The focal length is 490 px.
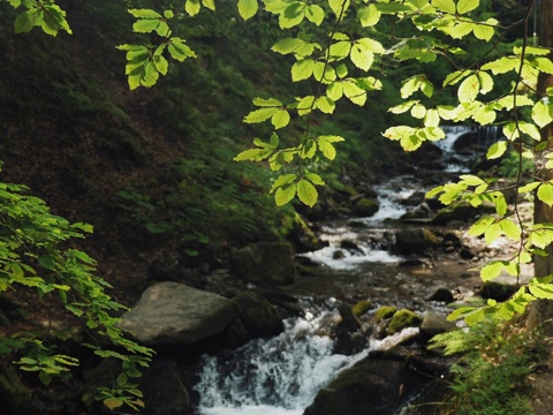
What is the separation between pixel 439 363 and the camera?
6.55 meters

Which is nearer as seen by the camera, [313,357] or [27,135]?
[313,357]

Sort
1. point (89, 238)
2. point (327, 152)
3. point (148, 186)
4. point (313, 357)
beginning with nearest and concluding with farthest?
1. point (327, 152)
2. point (313, 357)
3. point (89, 238)
4. point (148, 186)

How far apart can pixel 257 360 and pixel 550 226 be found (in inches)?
250

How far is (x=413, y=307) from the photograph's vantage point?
29.1 ft

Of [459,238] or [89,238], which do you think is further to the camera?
[459,238]

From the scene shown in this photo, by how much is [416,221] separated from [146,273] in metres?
8.79

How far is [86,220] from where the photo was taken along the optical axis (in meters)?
9.32

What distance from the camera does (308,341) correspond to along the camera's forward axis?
8.03 metres

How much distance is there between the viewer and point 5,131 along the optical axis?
32.0 ft

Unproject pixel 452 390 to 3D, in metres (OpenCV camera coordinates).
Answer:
(2.07, 2.16, 5.80)

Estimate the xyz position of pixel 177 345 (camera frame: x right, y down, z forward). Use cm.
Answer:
(-148, 207, 736)

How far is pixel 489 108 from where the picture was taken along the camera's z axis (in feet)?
7.08

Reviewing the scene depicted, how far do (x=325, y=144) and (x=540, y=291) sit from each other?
1.05 meters

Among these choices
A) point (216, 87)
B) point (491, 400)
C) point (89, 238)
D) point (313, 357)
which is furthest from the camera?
point (216, 87)

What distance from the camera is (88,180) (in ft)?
33.6

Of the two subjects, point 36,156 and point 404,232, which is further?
point 404,232

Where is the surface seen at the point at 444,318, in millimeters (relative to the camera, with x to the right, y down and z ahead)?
(2664, 1768, 7809)

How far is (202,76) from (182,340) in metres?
10.3

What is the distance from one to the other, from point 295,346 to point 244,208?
4641mm

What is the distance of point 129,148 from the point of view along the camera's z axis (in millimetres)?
11686

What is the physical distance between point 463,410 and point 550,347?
1408mm

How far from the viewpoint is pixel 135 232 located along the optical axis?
9972 millimetres
